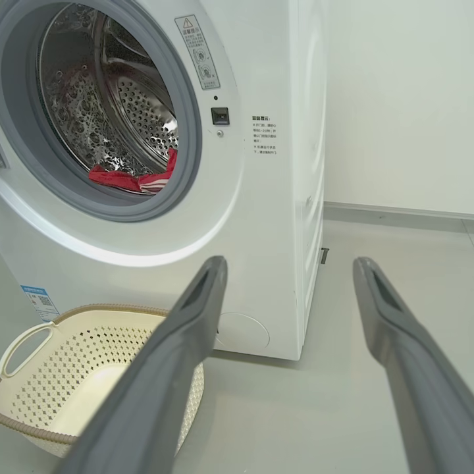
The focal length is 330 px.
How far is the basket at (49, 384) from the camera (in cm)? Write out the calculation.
Physical size ≈ 21.7 cm
Opposite edges: (16, 430), (106, 305)
Size in pixels = sqrt((106 - 16)^2 + (430 - 305)^2) = 154 px
Depth = focal length * physical size / size in pixels = 330 * 21.7 / 154 = 46.5 cm
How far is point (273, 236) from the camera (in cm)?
44.4
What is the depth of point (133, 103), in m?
0.758
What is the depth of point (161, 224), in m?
0.495
